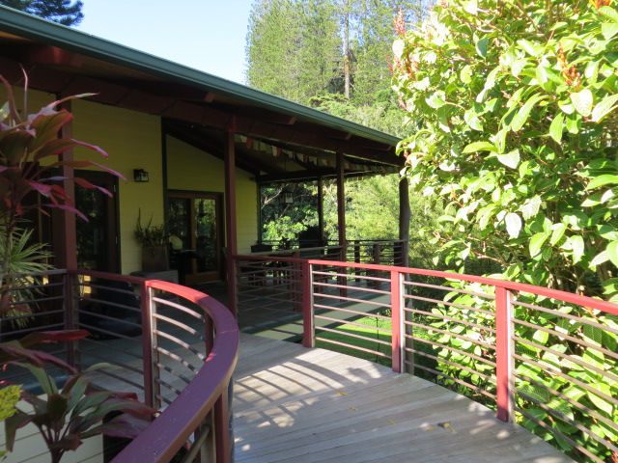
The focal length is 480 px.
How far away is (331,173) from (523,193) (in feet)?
24.7

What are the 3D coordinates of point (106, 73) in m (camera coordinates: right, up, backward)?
(-1.81, 1.41, -4.28)

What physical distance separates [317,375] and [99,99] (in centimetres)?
323

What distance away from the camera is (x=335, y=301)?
297 inches

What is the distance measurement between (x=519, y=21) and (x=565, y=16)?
0.97ft

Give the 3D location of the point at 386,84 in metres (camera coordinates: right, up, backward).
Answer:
(4.23, 8.01, -26.02)

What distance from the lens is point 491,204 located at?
3229 mm

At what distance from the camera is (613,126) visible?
10.2ft

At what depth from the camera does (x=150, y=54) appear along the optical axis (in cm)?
379

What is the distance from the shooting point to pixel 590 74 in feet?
7.95

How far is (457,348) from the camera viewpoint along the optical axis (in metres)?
3.79

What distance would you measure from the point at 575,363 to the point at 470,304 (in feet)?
3.33

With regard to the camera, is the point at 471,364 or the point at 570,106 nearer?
the point at 570,106

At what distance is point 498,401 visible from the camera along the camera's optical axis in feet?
10.2

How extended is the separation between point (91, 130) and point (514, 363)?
588cm

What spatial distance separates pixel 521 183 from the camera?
10.8 ft

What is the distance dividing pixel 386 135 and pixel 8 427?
21.9ft

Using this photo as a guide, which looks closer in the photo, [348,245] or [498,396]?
[498,396]

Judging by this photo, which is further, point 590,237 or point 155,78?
point 155,78

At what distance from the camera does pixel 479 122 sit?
3.15 meters

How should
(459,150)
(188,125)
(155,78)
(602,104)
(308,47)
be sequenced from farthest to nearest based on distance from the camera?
(308,47) > (188,125) > (155,78) > (459,150) > (602,104)

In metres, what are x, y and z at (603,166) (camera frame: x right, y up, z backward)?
(1.69, 0.38, -2.76)

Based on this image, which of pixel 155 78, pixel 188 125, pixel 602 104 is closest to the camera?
pixel 602 104
